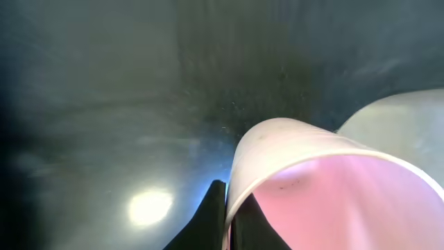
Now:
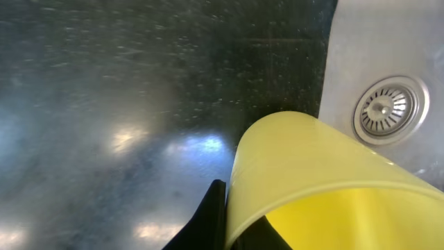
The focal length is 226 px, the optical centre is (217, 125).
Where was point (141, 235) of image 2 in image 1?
out of view
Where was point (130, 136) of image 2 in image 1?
out of view
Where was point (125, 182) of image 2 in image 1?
out of view
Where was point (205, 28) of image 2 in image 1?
hidden
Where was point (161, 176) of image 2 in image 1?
out of view
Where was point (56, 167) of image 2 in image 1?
out of view
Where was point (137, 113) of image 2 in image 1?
out of view
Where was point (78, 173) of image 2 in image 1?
out of view
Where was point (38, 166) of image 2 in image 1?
out of view
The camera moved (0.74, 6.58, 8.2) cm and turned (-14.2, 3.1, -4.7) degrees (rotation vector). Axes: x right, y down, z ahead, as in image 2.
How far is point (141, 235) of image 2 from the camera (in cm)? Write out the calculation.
Match in image 1: out of view, so can't triangulate
Depth ≈ 15.6 cm
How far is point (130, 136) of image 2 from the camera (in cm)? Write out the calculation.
Match in image 1: out of view, so can't triangulate
Depth ≈ 13.2 cm
